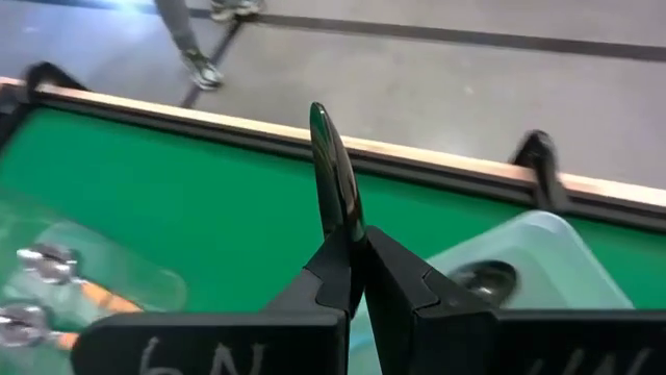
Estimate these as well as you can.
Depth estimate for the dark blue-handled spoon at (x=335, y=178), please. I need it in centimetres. 9.5 cm
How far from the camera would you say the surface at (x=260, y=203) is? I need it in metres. 0.374 m
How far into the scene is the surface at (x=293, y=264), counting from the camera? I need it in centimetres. 33.8 cm
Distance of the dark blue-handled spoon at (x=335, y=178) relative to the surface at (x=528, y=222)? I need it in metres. 0.212 m
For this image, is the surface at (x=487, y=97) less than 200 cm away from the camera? yes
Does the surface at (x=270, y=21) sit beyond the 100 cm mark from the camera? yes
